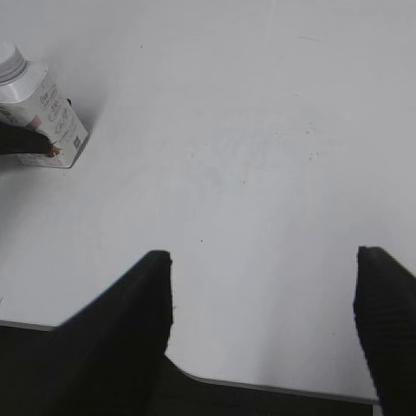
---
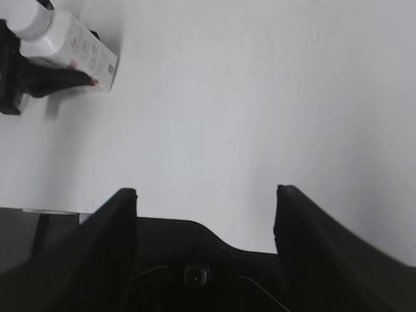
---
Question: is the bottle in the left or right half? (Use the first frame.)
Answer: Left

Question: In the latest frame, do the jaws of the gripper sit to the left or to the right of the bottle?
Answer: Right

